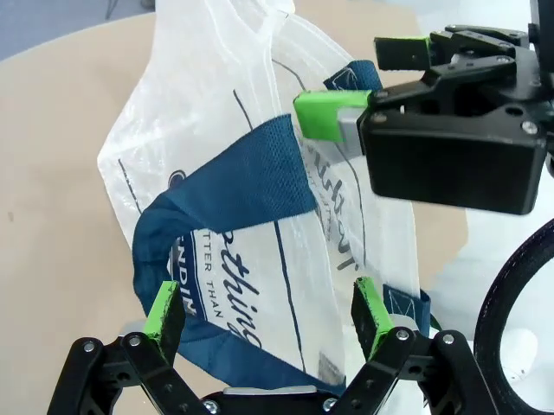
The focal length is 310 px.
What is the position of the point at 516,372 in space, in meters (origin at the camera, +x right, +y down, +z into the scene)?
(0.626, 0.401, 0.603)

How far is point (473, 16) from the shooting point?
0.647m

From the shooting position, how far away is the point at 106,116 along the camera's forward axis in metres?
0.318

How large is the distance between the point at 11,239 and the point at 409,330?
39.8 centimetres

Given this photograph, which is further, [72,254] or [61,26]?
[61,26]

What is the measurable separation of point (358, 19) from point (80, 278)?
639mm

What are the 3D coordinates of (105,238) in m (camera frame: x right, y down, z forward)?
(-0.209, 0.018, 0.326)

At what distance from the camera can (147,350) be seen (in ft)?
0.298

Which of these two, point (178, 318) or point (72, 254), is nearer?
point (178, 318)

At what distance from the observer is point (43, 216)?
0.287 metres

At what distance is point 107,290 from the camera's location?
1.074ft

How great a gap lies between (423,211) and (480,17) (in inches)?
24.95

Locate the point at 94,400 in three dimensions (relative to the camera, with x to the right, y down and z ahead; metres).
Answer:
(-0.061, 0.057, 0.076)

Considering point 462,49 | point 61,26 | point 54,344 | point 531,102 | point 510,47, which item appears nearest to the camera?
point 531,102

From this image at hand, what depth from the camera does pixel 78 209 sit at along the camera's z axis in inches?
12.15

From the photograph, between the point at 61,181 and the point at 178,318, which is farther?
the point at 61,181

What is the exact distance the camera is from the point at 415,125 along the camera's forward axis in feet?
0.277

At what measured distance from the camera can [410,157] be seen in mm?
89

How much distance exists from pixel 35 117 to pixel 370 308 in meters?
0.397

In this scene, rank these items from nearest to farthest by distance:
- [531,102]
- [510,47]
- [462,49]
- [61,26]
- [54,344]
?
[531,102] < [510,47] < [462,49] < [54,344] < [61,26]

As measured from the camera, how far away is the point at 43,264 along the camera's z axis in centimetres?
28.7

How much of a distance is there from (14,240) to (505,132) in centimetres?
42.8

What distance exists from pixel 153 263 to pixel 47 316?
0.642ft
